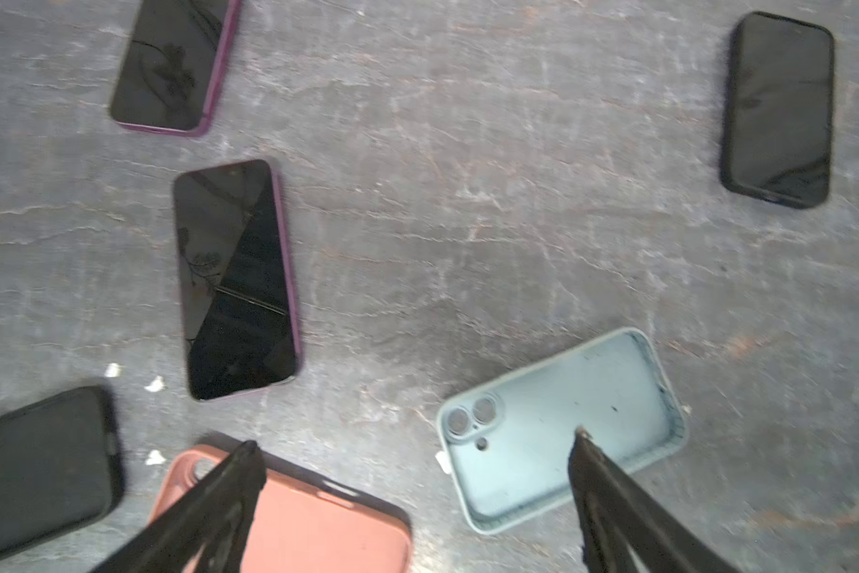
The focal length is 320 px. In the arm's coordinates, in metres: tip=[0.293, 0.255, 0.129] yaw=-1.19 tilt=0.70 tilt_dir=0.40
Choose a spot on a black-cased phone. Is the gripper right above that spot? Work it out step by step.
Black-cased phone: pixel (774, 160)
Spot straight below the gripper: (412, 404)
Gap right in the picture ≈ 0.274 m
Gap up in the picture ≈ 0.160 m
Picture right, in the arm's axes = (cos(yaw), sin(yaw)) = (cos(-1.19), sin(-1.19)) = (0.372, -0.928)
Picture up, in the arm's axes = (-sin(yaw), cos(yaw)) = (0.928, 0.372)
Move = gap right × picture right + gap up × picture up = 0.274 × (0.372, -0.928) + 0.160 × (0.928, 0.372) = (0.250, -0.195) m
New position = tip + move = (0.293, 0.255) + (0.250, -0.195) = (0.543, 0.060) m
Distance to move = √(0.250² + (-0.195)²) = 0.317 m
Lined up (within 0.02 m)? 0.317 ≥ 0.02, so no
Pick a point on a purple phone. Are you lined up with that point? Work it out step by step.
Purple phone: pixel (170, 80)
Spot straight below the gripper: (412, 404)
Gap right in the picture ≈ -0.179 m
Gap up in the picture ≈ 0.217 m
Picture right, in the arm's axes = (cos(yaw), sin(yaw)) = (cos(-1.19), sin(-1.19)) = (0.372, -0.928)
Picture up, in the arm's axes = (-sin(yaw), cos(yaw)) = (0.928, 0.372)
Move = gap right × picture right + gap up × picture up = -0.179 × (0.372, -0.928) + 0.217 × (0.928, 0.372) = (0.135, 0.247) m
New position = tip + move = (0.293, 0.255) + (0.135, 0.247) = (0.428, 0.502) m
Distance to move = √(0.135² + 0.247²) = 0.281 m
Lined up (within 0.02 m)? 0.281 ≥ 0.02, so no
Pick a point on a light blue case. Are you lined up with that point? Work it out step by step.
Light blue case: pixel (599, 387)
Spot straight below the gripper: (412, 404)
Gap right in the picture ≈ 0.123 m
Gap up in the picture ≈ 0.009 m
Picture right, in the arm's axes = (cos(yaw), sin(yaw)) = (cos(-1.19), sin(-1.19)) = (0.372, -0.928)
Picture up, in the arm's axes = (-sin(yaw), cos(yaw)) = (0.928, 0.372)
Move = gap right × picture right + gap up × picture up = 0.123 × (0.372, -0.928) + 0.009 × (0.928, 0.372) = (0.054, -0.111) m
New position = tip + move = (0.293, 0.255) + (0.054, -0.111) = (0.347, 0.144) m
Distance to move = √(0.054² + (-0.111)²) = 0.123 m
Lined up (within 0.02 m)? 0.123 ≥ 0.02, so no
